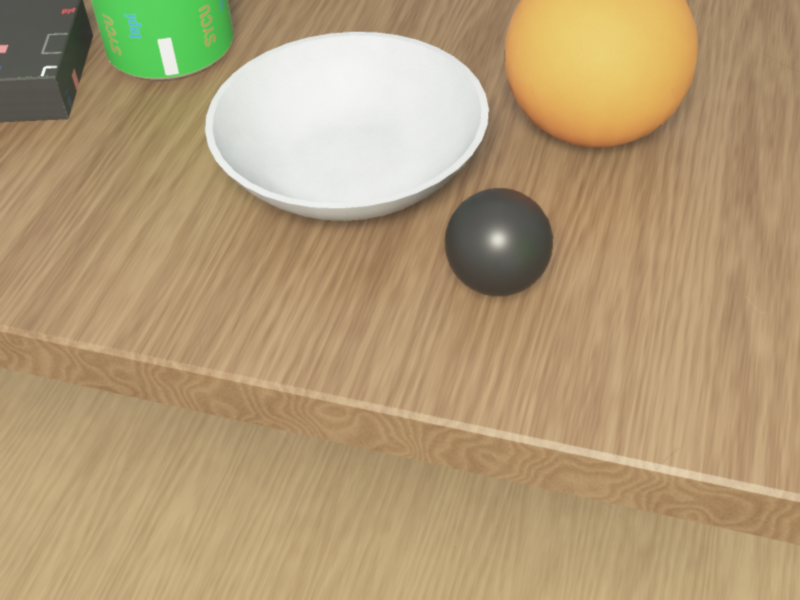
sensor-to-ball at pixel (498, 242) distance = 16 inches
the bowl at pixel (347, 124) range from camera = 20 inches
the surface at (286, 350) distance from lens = 17 inches
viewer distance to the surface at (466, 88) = 19 inches
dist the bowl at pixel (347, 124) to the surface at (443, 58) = 2 inches
